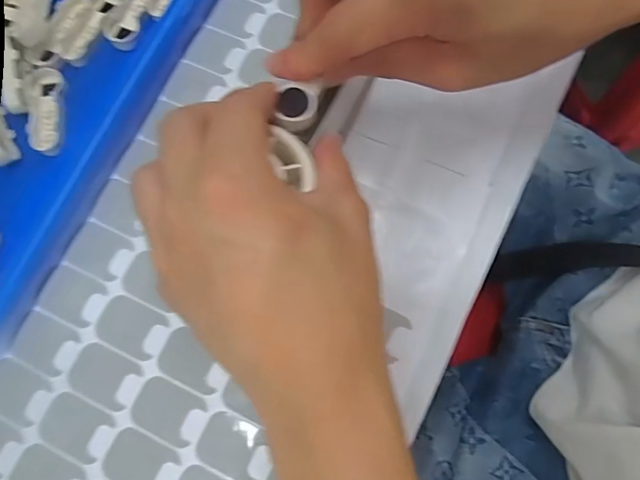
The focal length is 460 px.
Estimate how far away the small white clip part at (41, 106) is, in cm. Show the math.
Opposite edges: (44, 67), (42, 153)
True size: about 4.9 cm
Apparent size = sqrt((44 - 42)^2 + (153 - 67)^2) = 86 px
Distance from the camera = focal length * true size / apparent size = 460 * 4.9 / 86 = 26.2 cm
